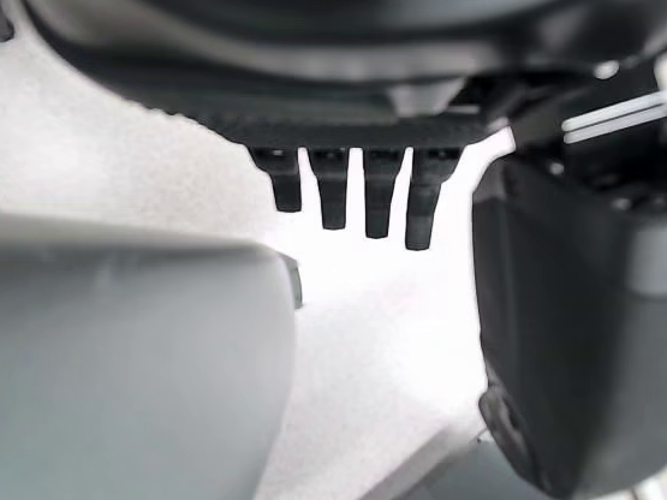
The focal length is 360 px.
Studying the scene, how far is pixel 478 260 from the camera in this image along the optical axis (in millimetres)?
76

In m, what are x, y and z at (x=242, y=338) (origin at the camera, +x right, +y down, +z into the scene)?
(-0.037, 0.036, 0.151)

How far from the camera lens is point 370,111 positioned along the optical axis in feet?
0.214

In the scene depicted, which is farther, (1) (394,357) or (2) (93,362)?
(1) (394,357)

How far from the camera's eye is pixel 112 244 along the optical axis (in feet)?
0.408

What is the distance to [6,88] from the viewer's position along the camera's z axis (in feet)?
1.482

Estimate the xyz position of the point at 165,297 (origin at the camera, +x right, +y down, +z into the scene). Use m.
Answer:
(-0.056, 0.016, 0.126)

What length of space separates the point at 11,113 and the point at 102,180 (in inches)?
4.65

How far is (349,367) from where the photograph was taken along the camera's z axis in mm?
540

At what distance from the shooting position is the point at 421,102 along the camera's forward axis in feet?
0.203

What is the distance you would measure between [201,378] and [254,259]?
0.070 m

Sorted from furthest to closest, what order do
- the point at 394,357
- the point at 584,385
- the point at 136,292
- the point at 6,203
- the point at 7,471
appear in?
the point at 394,357 → the point at 6,203 → the point at 136,292 → the point at 7,471 → the point at 584,385

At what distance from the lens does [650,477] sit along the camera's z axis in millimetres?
68

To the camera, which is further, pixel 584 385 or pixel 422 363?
pixel 422 363

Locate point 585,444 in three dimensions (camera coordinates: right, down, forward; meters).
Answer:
(0.044, 0.034, 0.061)

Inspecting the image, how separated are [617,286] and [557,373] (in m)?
0.022

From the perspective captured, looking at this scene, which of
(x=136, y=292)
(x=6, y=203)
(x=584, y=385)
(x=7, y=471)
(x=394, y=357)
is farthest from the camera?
(x=394, y=357)

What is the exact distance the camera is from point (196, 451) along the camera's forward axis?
4.80 inches

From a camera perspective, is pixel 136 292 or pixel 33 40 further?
pixel 33 40

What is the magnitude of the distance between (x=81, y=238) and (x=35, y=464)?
0.213 ft

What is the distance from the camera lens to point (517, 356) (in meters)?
0.072

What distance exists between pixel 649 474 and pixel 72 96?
600 mm
